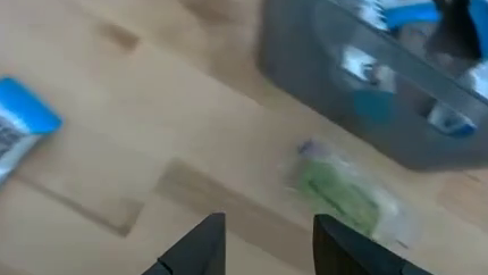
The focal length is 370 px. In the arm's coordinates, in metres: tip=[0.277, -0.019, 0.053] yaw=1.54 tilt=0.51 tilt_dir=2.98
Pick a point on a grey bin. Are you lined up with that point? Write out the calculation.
Grey bin: pixel (306, 22)
Spot straight below the gripper: (254, 231)
Error right in the picture ≈ 0.013 m
Error up in the picture ≈ 0.073 m
Picture right, in the arm's axes = (cos(yaw), sin(yaw)) = (cos(1.54), sin(1.54)) = (0.031, 1.000)
Picture up, in the arm's axes = (-sin(yaw), cos(yaw)) = (-1.000, 0.031)
Move = error right * picture right + error up * picture up = 0.013 * (0.031, 1.000) + 0.073 * (-1.000, 0.031) = (-0.073, 0.015) m
New position = tip + move = (0.277, -0.019) + (-0.073, 0.015) = (0.204, -0.004) m
Distance to move = sqrt((-0.073)^2 + 0.015^2) = 0.075 m
Lined up (within 0.02 m)? 0.075 >= 0.02, so no
